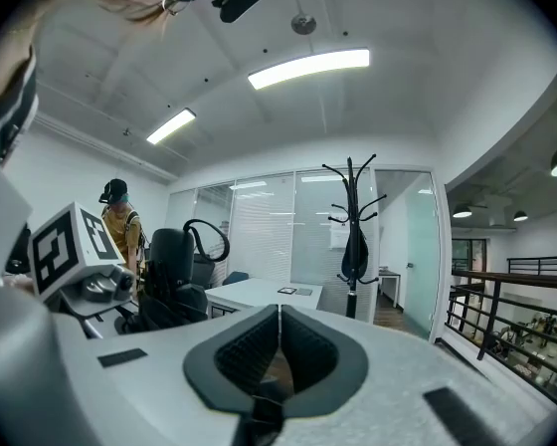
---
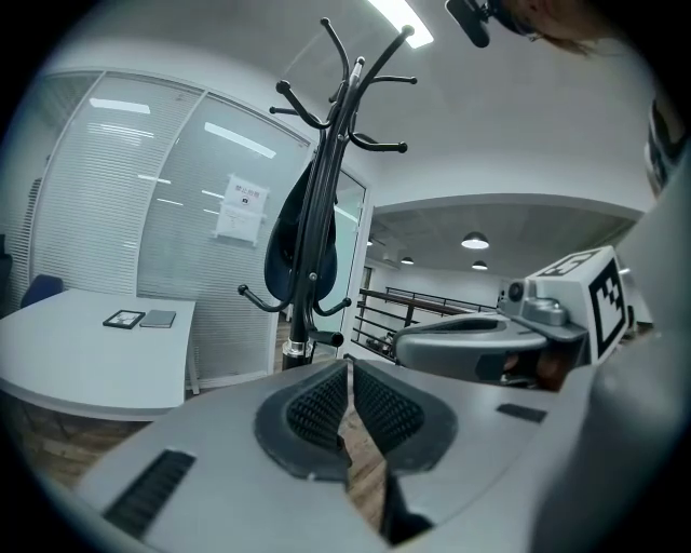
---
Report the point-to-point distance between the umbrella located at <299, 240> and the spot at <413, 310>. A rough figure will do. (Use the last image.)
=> Around 1.8 m.
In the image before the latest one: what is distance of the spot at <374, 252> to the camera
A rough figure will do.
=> It's about 1.7 m away.
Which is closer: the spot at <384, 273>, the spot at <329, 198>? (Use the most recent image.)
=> The closer one is the spot at <329, 198>.
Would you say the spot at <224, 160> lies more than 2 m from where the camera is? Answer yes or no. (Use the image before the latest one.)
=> yes
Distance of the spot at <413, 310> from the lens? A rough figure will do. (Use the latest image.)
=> The depth is 1.8 m.
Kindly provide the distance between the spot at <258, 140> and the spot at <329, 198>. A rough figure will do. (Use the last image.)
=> I'd say 1.5 m.
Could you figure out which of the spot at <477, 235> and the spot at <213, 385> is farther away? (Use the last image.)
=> The spot at <477, 235> is the farther one.
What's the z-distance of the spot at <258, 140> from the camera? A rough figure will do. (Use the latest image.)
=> It's about 1.0 m away.
